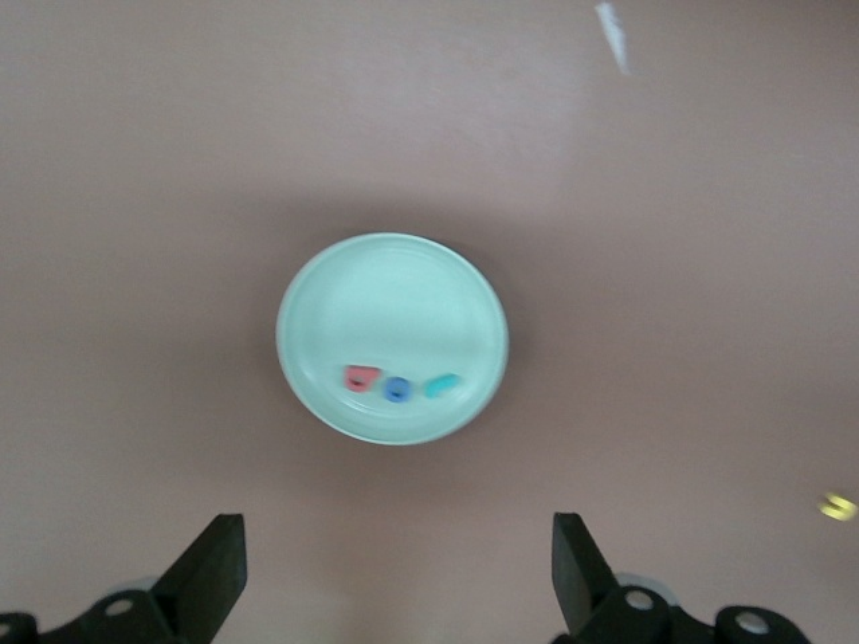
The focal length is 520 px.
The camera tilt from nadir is 19°.
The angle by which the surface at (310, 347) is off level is 22°.
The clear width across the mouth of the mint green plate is 0.191 m.
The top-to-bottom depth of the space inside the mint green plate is 0.022 m.
